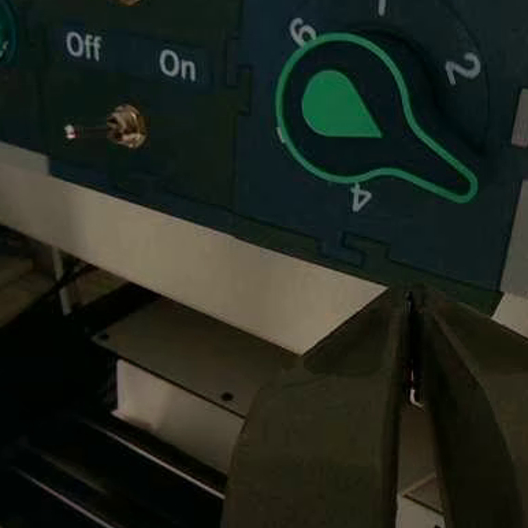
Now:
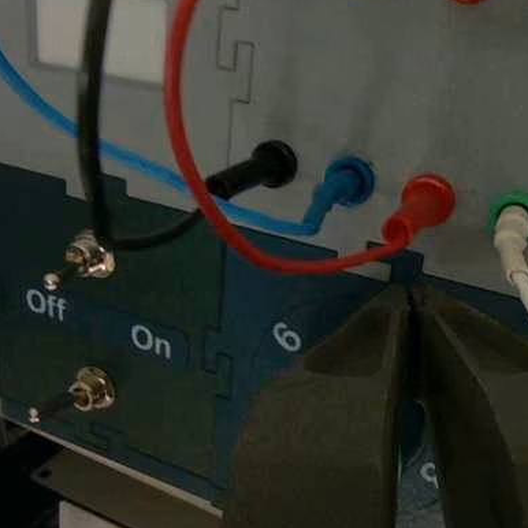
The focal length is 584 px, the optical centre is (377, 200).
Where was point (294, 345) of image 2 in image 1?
[309, 41]
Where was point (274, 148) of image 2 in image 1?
out of view
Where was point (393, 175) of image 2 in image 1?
out of view
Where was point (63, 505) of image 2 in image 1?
[120, 364]
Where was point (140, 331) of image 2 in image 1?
[167, 56]
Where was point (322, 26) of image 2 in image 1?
out of view
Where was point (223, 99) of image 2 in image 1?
out of view
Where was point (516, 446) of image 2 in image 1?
on the gripper
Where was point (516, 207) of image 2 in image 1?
out of view
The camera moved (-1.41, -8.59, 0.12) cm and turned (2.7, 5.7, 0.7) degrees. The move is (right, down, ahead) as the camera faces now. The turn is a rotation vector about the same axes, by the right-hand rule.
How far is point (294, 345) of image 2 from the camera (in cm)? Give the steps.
Same point in image 1: (309, 41)
Lens distortion: small
Without the rotation = (309, 41) rotated by (-2.7, -5.7, -0.7) degrees = (249, 69)
Disparity in y = 69 − 345 = -276 px
Pixels from centre = 69 − 200 = -131 px
Depth = (focal length × move down − pixels from centre × move ahead) ÷ disparity = (584 × (-8.59) − (-131) × 0.12) ÷ (-276) = (-5016.56 − (-15.72)) ÷ (-276) = -5000.84 ÷ (-276) = 18.1 cm
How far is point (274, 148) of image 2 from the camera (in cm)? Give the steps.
Same point in image 1: out of view, so can't triangulate
Depth by eye ≈ 16.2 cm
